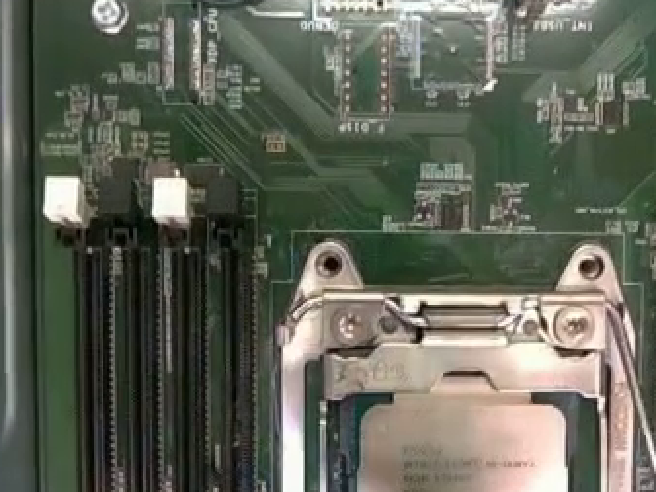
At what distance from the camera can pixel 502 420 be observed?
0.513ft

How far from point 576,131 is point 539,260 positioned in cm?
2.9

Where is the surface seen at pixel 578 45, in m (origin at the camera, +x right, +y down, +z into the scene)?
(0.054, -0.043, 0.165)

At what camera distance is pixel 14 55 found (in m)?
0.168

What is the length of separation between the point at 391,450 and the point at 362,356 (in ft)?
0.067

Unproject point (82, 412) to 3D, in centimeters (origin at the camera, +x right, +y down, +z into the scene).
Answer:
(-5.2, 3.6, 16.8)

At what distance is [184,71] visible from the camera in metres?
0.170

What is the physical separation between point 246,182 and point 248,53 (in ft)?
0.090

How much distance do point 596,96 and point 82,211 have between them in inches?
4.28

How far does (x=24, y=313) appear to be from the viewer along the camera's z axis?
0.552 feet

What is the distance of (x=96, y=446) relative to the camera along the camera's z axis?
0.168m

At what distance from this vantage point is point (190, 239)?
0.160 metres

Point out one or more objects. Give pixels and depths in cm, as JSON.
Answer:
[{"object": "cpu", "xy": [465, 465], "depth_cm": 15.7}, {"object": "green motherboard", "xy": [416, 104], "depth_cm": 16.7}]

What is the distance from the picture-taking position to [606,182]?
164 millimetres

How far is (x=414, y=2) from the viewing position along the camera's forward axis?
0.167 meters
